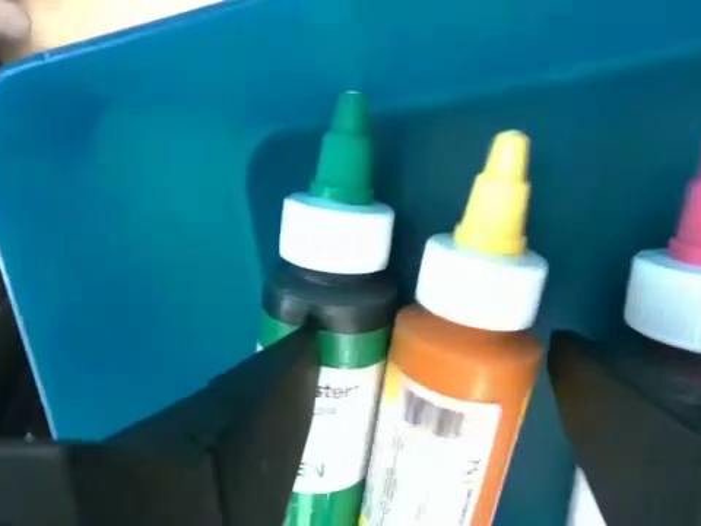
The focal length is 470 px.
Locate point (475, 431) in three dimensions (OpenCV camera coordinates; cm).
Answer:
(2.5, 3.4, 9.3)

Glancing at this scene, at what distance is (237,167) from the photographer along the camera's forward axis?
0.443 feet

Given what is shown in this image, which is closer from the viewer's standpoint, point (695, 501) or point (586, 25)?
point (695, 501)

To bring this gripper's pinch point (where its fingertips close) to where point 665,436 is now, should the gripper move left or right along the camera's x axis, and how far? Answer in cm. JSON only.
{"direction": "right", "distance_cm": 2.6}

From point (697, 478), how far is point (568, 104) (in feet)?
0.266

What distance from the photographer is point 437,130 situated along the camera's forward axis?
0.378ft

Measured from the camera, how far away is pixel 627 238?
0.351 feet

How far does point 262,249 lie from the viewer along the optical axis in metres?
0.143

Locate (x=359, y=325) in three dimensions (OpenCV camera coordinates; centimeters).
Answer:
(0.2, 1.3, 10.1)

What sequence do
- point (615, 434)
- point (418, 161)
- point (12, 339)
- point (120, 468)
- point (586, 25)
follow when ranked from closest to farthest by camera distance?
1. point (120, 468)
2. point (615, 434)
3. point (586, 25)
4. point (418, 161)
5. point (12, 339)

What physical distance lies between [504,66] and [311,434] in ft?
0.312

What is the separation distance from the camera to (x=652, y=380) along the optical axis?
7.4cm

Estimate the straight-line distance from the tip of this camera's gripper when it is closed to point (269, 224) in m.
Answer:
0.061

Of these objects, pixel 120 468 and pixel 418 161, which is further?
pixel 418 161

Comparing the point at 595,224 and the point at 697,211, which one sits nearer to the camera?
the point at 697,211

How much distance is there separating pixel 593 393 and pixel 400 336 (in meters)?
0.038

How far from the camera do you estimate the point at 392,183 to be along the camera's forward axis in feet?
0.402

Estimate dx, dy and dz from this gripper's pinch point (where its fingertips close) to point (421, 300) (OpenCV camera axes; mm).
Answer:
(-4, -12, -10)

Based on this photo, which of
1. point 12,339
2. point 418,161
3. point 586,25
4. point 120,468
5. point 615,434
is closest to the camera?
point 120,468

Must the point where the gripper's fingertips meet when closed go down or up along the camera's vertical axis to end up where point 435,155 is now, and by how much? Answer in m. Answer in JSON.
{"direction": "up", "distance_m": 0.047}

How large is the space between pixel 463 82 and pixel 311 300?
0.200 feet

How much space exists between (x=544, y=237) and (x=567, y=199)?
1.1 cm

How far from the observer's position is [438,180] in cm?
11.8

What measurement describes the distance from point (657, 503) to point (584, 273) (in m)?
0.059

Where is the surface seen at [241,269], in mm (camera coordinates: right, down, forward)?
(-32, 2, 145)

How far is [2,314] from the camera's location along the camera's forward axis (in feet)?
0.510

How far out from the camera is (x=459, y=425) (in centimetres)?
9.3
